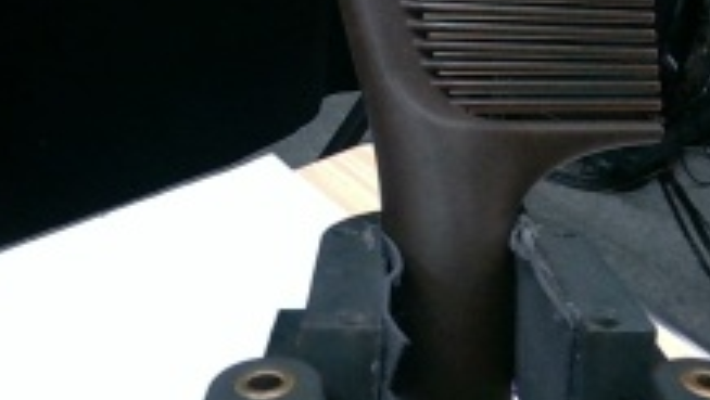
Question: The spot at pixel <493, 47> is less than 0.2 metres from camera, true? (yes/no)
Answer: Yes

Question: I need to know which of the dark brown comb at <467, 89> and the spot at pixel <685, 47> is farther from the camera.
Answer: The spot at pixel <685, 47> lies farther out.

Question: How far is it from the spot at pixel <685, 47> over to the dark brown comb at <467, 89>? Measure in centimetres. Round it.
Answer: Approximately 173 centimetres.

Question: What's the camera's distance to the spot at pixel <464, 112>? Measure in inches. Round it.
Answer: Roughly 4 inches.

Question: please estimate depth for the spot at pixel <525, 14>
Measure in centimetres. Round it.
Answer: 9 centimetres from the camera.

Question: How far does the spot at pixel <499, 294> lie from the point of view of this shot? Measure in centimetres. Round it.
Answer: That's 10 centimetres.

